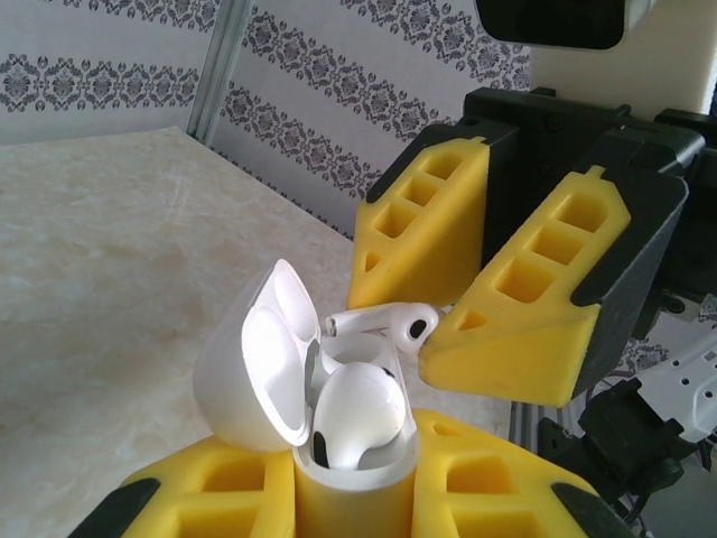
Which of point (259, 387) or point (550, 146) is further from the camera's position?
point (550, 146)

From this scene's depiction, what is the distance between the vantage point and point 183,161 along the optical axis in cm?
70.7

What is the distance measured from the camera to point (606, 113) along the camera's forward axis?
128 millimetres

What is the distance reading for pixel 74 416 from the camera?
0.321 m

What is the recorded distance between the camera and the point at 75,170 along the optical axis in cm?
55.7

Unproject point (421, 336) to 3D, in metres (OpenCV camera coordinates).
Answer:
(0.017, 0.015, 0.103)

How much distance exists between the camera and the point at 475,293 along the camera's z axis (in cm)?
10.4

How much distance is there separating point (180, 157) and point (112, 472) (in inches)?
21.09

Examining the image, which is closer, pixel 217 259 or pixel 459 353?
pixel 459 353

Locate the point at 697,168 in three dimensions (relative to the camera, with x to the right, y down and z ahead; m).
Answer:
(0.092, -0.028, 0.116)

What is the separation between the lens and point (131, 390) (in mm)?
357

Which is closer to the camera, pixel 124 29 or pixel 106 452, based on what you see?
pixel 106 452

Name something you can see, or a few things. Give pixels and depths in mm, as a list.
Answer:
- charging case [281,382]: 72 mm
- held earbud [387,325]: 108 mm

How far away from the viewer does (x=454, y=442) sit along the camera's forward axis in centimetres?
7.3

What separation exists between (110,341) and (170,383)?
67 millimetres

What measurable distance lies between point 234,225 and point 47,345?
1.007ft

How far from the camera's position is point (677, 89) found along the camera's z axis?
4.99 inches

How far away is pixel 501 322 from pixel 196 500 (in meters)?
0.069
